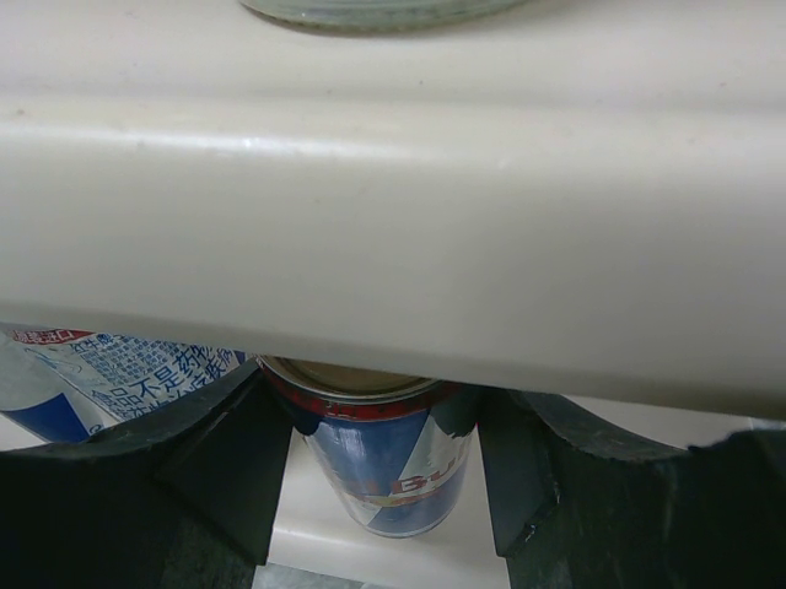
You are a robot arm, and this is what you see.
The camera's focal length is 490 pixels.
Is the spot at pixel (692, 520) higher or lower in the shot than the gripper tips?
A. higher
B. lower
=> B.
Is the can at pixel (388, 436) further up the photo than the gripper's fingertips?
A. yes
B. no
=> B.
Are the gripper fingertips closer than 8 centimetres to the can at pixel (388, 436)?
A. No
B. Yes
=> B.
